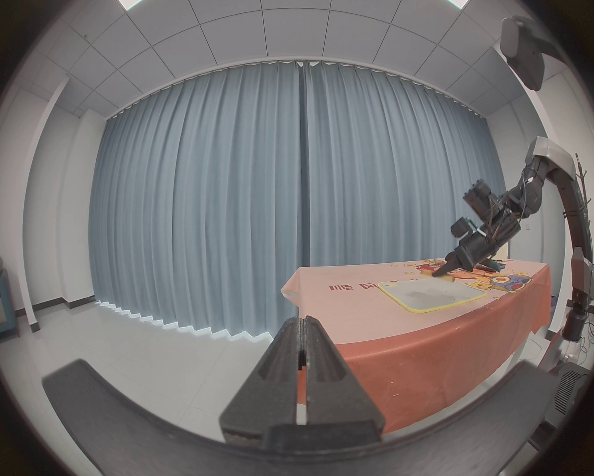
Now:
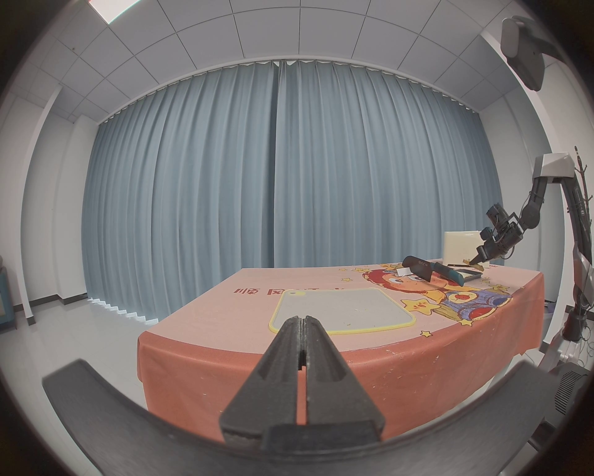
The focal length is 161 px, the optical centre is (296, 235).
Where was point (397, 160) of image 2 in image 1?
[418, 165]
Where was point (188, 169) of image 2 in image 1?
[214, 166]
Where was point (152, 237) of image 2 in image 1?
[173, 237]
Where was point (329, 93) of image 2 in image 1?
[354, 96]
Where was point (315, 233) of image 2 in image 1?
[346, 233]
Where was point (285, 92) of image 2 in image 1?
[312, 93]
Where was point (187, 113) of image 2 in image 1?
[209, 109]
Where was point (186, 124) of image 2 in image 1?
[208, 120]
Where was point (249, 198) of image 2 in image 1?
[283, 197]
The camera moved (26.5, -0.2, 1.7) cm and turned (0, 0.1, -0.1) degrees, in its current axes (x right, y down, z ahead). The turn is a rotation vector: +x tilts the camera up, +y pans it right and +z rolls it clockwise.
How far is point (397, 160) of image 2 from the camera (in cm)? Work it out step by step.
In image 1: (418, 165)
Lens distortion: too large to triangulate
Depth by eye ≈ 123.5 cm
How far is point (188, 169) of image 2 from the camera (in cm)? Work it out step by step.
In image 1: (214, 166)
Lens distortion: too large to triangulate
Depth by eye ≈ 126.0 cm
